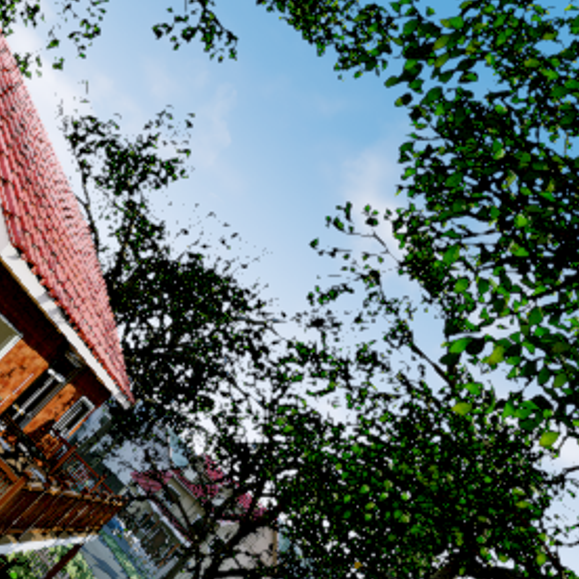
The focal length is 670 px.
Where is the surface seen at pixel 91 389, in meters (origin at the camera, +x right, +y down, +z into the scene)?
(-5.73, 2.83, 18.59)

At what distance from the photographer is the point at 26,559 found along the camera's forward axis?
23891mm

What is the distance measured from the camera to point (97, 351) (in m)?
14.4

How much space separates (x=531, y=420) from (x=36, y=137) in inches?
468

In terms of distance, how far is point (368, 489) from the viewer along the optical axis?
868cm

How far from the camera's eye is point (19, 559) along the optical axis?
78.0ft

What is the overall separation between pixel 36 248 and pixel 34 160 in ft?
10.0

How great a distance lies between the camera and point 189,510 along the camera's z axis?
55.9 meters

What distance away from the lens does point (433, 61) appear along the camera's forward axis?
572 centimetres

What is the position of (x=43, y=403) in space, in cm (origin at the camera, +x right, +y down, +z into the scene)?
(-622, 286, 1610)

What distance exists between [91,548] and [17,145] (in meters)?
34.4

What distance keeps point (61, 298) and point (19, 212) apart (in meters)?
2.31

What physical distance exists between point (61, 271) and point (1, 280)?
1860 millimetres

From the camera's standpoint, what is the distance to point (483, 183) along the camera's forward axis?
4777mm

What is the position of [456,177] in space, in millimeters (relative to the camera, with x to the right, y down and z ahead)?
(1054, -773, 4826)

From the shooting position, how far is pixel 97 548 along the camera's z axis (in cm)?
4099

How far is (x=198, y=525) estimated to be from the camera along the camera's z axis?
54575 mm
